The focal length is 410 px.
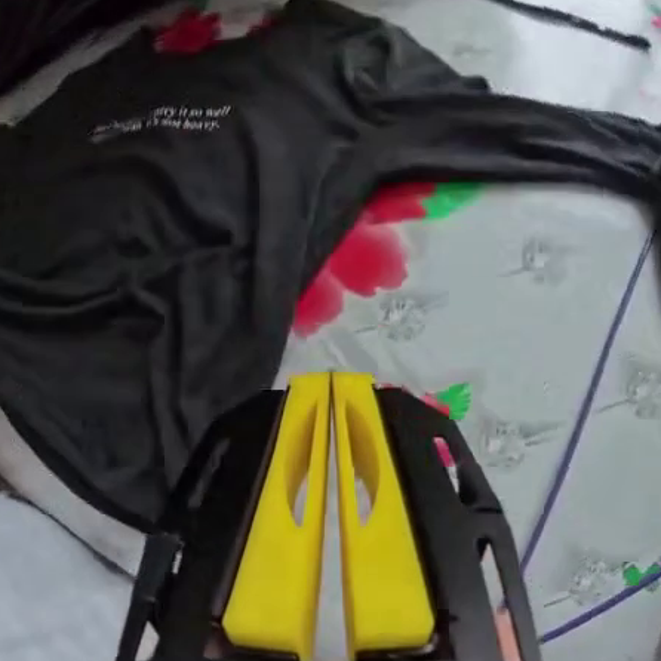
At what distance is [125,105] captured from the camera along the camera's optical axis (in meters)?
0.415

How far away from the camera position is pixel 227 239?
0.327 metres

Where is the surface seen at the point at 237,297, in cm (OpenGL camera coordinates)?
(-7.0, 2.6, -30.9)

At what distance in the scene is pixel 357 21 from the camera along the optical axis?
0.363m

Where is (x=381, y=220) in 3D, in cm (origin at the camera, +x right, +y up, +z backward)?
(3.8, 8.2, -30.2)

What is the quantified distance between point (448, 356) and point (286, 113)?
0.829 ft

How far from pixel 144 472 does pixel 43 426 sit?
0.117 meters

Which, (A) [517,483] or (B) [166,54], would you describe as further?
(B) [166,54]

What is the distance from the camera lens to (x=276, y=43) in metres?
0.384

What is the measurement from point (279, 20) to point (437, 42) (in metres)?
0.181

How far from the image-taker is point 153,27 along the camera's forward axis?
466 mm

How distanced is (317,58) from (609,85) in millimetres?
274

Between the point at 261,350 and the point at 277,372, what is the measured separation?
0.020 m

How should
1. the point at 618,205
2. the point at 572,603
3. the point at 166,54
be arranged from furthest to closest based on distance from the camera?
the point at 166,54, the point at 618,205, the point at 572,603

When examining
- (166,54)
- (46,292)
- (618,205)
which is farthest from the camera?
(166,54)

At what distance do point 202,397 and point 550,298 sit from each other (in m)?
0.257

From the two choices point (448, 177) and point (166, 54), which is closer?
point (448, 177)

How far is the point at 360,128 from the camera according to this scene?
0.316 metres

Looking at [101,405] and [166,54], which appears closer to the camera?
[101,405]

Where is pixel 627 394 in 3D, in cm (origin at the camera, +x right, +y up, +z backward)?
(19.8, -3.7, -23.3)

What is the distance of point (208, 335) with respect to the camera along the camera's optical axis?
30.8 cm

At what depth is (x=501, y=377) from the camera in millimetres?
255

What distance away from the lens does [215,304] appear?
0.313 meters
